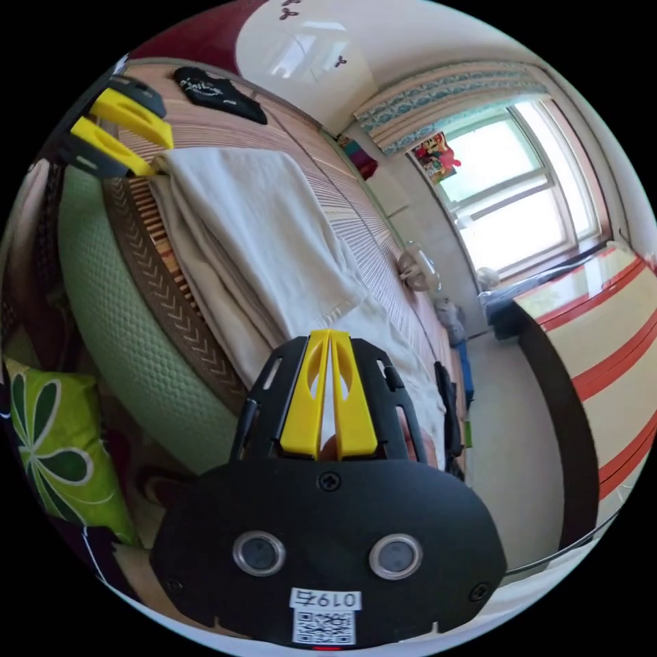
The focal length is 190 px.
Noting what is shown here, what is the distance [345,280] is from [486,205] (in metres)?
2.915

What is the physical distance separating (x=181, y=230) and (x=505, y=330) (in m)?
2.889

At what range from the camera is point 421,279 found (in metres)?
1.203

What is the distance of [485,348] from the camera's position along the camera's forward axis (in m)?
2.153

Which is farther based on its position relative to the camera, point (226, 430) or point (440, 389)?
point (440, 389)

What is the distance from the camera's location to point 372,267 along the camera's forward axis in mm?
747

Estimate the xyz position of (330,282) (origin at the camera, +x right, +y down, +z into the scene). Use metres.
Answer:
(-0.002, -0.099, 0.376)

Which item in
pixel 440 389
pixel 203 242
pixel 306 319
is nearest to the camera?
pixel 203 242

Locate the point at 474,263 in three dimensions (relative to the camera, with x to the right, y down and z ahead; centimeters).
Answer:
(201.8, -98.2, 218.6)

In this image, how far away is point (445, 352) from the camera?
159.0 centimetres

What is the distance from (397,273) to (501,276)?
234.7 centimetres

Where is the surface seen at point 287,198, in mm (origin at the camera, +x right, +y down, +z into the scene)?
(-93, -283, 343)

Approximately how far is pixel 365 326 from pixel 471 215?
9.026 ft

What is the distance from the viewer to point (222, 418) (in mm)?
193

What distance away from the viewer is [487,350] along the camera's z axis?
210.7 centimetres

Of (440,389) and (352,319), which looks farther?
(440,389)

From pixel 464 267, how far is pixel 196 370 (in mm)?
2713

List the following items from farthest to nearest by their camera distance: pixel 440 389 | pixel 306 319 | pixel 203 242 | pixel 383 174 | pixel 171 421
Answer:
pixel 383 174, pixel 440 389, pixel 306 319, pixel 203 242, pixel 171 421

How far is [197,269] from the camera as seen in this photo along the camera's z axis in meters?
0.194

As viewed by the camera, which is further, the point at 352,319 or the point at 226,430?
the point at 352,319

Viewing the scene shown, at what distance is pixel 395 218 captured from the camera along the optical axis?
2012 mm

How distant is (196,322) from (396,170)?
8.436 feet

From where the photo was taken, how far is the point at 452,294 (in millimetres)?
2229
